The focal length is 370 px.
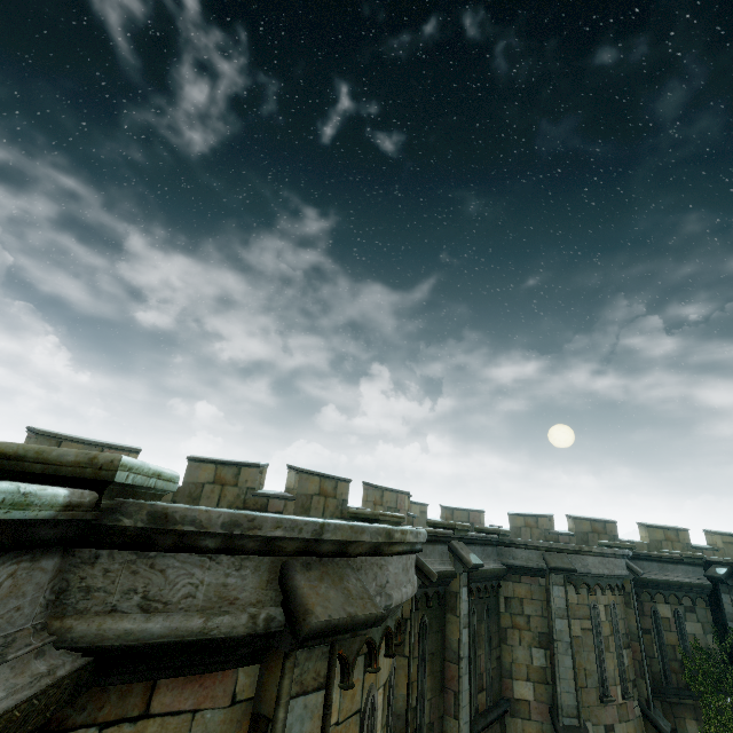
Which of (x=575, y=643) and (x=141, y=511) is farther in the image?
(x=575, y=643)

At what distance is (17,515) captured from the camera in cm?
168

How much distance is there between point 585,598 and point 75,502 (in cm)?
1510

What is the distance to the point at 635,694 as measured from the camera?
12.0m

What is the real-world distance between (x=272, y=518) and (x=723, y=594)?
20.1 meters

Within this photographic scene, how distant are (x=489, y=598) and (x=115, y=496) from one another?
1258 cm

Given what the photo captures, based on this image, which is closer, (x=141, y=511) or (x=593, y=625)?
(x=141, y=511)

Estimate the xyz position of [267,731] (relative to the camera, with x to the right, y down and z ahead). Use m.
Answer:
(-0.72, 2.66, 2.68)

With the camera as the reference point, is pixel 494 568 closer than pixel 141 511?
No

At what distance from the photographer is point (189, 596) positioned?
2551 millimetres

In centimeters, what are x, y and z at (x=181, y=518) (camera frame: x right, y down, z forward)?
(-127, 104, 251)

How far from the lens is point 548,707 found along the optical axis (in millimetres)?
10836

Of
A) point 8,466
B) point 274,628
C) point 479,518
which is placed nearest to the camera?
point 8,466

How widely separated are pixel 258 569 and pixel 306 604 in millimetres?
458

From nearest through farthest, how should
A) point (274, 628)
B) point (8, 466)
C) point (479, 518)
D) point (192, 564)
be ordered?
point (8, 466) < point (192, 564) < point (274, 628) < point (479, 518)

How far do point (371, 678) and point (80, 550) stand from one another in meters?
3.45

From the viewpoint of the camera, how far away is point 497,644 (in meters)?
11.5

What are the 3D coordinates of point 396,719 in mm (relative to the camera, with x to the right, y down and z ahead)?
(460, 5355, 5555)

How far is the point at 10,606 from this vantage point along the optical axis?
6.21 ft

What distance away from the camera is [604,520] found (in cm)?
1897

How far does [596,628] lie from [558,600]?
181 cm

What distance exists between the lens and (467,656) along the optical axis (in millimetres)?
9258

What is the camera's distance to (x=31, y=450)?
2.24 meters
